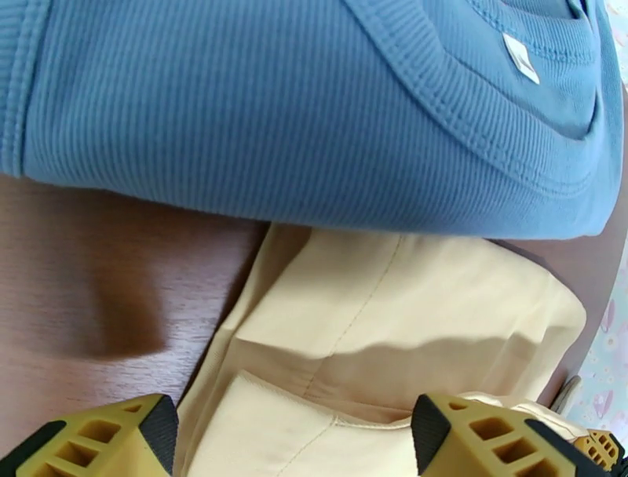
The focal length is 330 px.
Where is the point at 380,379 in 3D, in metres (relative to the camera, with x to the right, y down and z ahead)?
(0.039, 0.062, 0.145)

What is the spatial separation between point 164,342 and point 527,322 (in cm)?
23.1

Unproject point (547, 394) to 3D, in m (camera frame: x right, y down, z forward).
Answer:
(0.351, 0.206, 0.322)

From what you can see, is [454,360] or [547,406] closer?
[454,360]

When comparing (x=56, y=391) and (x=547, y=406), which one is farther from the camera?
(x=547, y=406)

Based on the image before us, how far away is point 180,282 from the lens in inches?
3.93

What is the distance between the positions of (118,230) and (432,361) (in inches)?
6.14

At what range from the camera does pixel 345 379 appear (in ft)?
0.448

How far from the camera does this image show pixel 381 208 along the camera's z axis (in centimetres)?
7.3

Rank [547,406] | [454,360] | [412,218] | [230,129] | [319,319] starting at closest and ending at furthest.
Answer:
1. [230,129]
2. [412,218]
3. [319,319]
4. [454,360]
5. [547,406]

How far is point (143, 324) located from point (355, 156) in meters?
0.085

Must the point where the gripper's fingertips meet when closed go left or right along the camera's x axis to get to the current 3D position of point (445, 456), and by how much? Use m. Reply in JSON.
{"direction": "right", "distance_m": 0.036}

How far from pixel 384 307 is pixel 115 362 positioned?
0.350 ft

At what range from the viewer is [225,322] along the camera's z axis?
110 mm

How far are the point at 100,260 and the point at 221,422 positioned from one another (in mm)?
75

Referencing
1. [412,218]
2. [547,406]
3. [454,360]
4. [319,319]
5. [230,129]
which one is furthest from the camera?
[547,406]

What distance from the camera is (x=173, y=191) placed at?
0.064 meters

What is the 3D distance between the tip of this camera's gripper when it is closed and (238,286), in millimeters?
45

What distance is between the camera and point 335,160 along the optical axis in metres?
0.063

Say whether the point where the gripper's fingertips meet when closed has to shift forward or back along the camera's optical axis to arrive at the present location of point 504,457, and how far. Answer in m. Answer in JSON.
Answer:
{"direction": "back", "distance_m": 0.032}

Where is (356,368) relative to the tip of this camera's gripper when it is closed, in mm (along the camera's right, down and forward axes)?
(23, 4, 47)

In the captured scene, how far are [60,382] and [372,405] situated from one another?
5.63 inches

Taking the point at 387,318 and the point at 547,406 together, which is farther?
the point at 547,406

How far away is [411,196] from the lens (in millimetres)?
70

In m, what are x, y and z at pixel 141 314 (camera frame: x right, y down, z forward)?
(-0.052, 0.022, 0.098)

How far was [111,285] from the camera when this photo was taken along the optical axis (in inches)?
3.61

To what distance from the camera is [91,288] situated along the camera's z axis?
89mm
